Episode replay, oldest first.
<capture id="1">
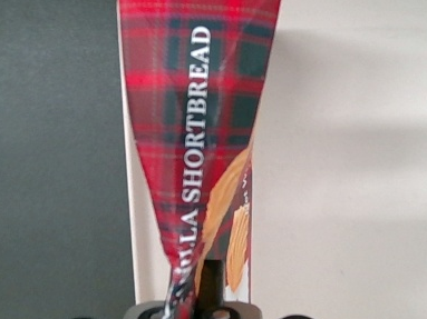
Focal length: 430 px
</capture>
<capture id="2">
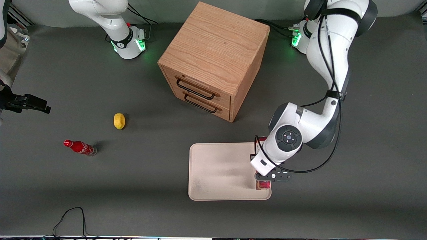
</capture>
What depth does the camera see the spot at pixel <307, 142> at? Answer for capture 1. roughly 27.0 cm
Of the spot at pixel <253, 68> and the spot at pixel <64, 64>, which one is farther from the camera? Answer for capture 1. the spot at pixel <64, 64>
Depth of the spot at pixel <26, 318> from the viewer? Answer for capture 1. roughly 29.9 cm
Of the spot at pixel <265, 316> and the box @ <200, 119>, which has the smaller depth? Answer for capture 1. the box @ <200, 119>
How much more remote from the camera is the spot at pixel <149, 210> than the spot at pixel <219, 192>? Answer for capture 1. roughly 17.5 cm
